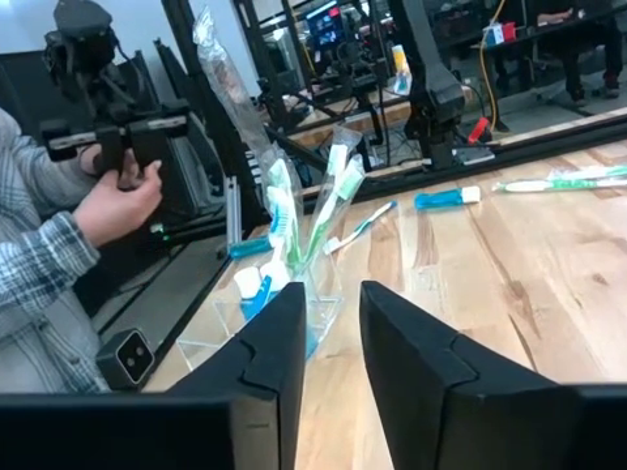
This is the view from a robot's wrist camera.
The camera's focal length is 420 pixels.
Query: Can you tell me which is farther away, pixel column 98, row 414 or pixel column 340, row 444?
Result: Pixel column 340, row 444.
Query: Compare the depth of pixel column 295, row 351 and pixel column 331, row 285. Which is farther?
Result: Pixel column 331, row 285.
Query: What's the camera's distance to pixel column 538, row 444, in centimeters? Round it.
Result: 4 centimetres.
